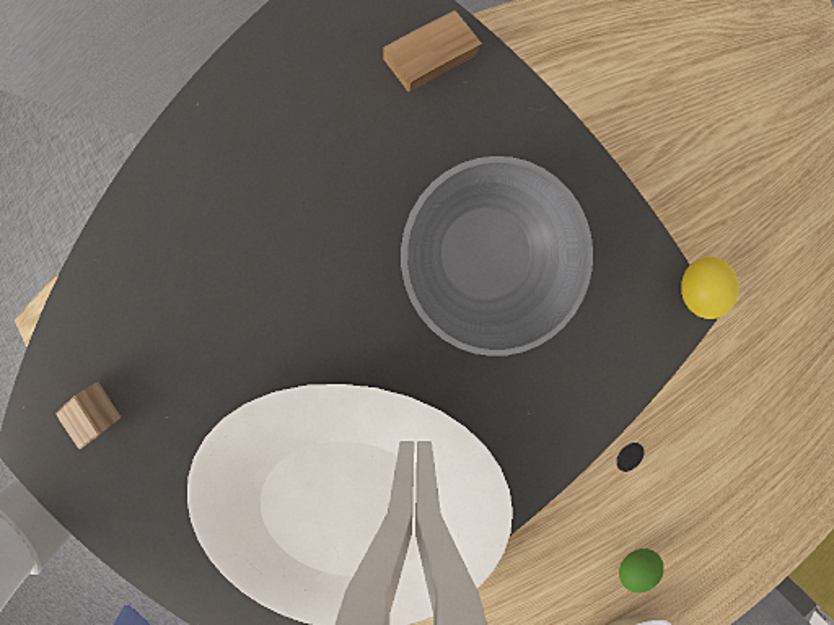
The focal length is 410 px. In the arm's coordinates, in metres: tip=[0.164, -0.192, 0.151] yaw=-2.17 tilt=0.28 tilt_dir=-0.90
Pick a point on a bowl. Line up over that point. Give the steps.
Bowl: at (497, 256)
Spot straight below the gripper: (401, 354)
Error right in the picture ≈ 0.052 m
Error up in the picture ≈ 0.056 m
Picture right, in the arm's axes = (cos(yaw), sin(yaw)) = (cos(-2.17), sin(-2.17)) = (-0.564, -0.826)
Picture up, in the arm's axes = (-sin(yaw), cos(yaw)) = (0.826, -0.564)
Move = error right · picture right + error up · picture up = 0.052 · (-0.564, -0.826) + 0.056 · (0.826, -0.564) = (0.017, -0.075) m
New position = tip + move = (0.164, -0.192) + (0.017, -0.075) = (0.181, -0.267) m
Distance to move = √(0.017² + (-0.075)²) = 0.077 m
Lined up to begin with (within 0.02 m)? 0.077 ≥ 0.02, so no
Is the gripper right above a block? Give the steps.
Block: at (430, 51)
Spot straight below the gripper: (401, 354)
Error right in the picture ≈ 0.011 m
Error up in the picture ≈ 0.163 m
Picture right, in the arm's axes = (cos(yaw), sin(yaw)) = (cos(-2.17), sin(-2.17)) = (-0.564, -0.826)
Picture up, in the arm's axes = (-sin(yaw), cos(yaw)) = (0.826, -0.564)
Move = error right · picture right + error up · picture up = 0.011 · (-0.564, -0.826) + 0.163 · (0.826, -0.564) = (0.128, -0.101) m
New position = tip + move = (0.164, -0.192) + (0.128, -0.101) = (0.292, -0.293) m
Distance to move = √(0.128² + (-0.101)²) = 0.163 m
Lined up (within 0.02 m)? 0.163 ≥ 0.02, so no
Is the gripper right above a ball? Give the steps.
Ball: at (709, 287)
Spot straight below the gripper: (401, 354)
Error right in the picture ≈ 0.179 m
Error up in the picture ≈ 0.046 m
Picture right, in the arm's axes = (cos(yaw), sin(yaw)) = (cos(-2.17), sin(-2.17)) = (-0.564, -0.826)
Picture up, in the arm's axes = (-sin(yaw), cos(yaw)) = (0.826, -0.564)
Move = error right · picture right + error up · picture up = 0.179 · (-0.564, -0.826) + 0.046 · (0.826, -0.564) = (-0.063, -0.174) m
New position = tip + move = (0.164, -0.192) + (-0.063, -0.174) = (0.101, -0.366) m
Distance to move = √((-0.063)² + (-0.174)²) = 0.185 m
Lined up (within 0.02 m)? 0.185 ≥ 0.02, so no
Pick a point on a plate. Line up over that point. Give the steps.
Plate: at (329, 492)
Spot straight below the gripper: (401, 354)
Error right in the picture ≈ -0.044 m
Error up in the picture ≈ -0.092 m
Picture right, in the arm's axes = (cos(yaw), sin(yaw)) = (cos(-2.17), sin(-2.17)) = (-0.564, -0.826)
Picture up, in the arm's axes = (-sin(yaw), cos(yaw)) = (0.826, -0.564)
Move = error right · picture right + error up · picture up = -0.044 · (-0.564, -0.826) + (-0.092) · (0.826, -0.564) = (-0.051, 0.088) m
New position = tip + move = (0.164, -0.192) + (-0.051, 0.088) = (0.113, -0.104) m
Distance to move = √((-0.051)² + 0.088²) = 0.102 m
Lined up to begin with (within 0.02 m)? 0.102 ≥ 0.02, so no
